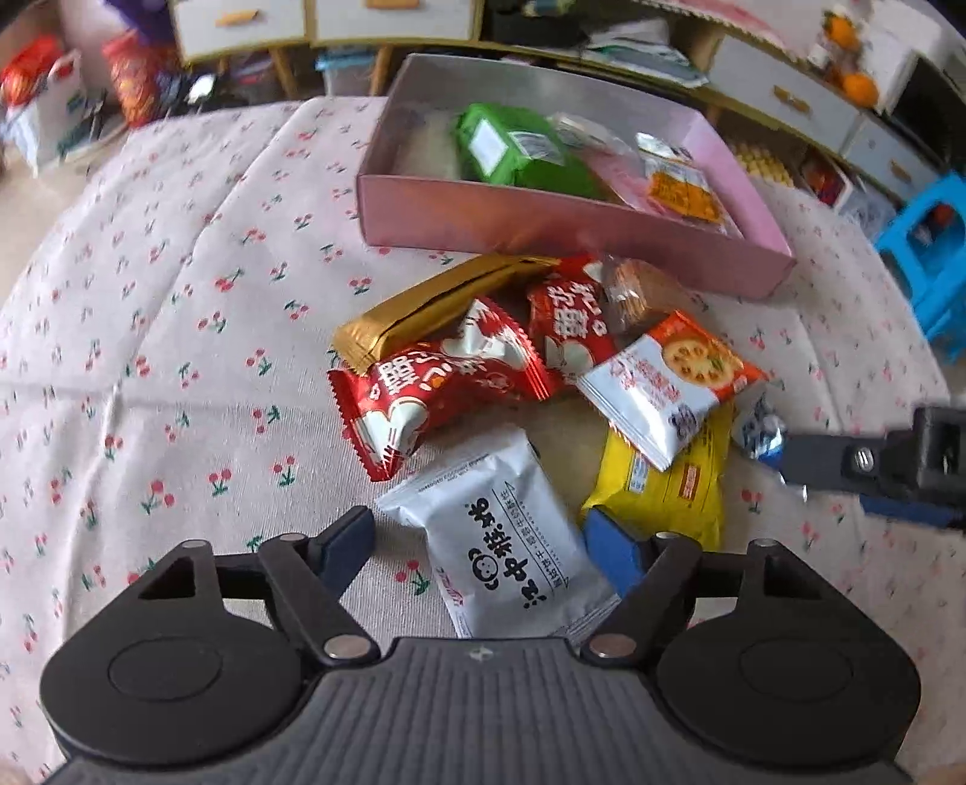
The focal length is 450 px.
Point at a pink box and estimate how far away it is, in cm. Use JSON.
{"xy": [544, 224], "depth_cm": 20.6}
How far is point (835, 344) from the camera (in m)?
0.242
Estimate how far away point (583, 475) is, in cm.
17.7
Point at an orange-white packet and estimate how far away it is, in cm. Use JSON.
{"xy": [671, 381], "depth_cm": 16.9}
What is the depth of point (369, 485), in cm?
16.5
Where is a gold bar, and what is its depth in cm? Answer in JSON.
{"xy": [435, 308], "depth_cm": 17.9}
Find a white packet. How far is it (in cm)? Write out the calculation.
Location: (514, 544)
Endpoints: (439, 590), (565, 510)
Size in the image = sqrt((565 - 439)^2 + (590 - 510)^2) = 149 px
True size ≈ 5.1 cm
Distance = focal length * true size / size in the image = 450 * 5.1 / 149 = 15.4 cm
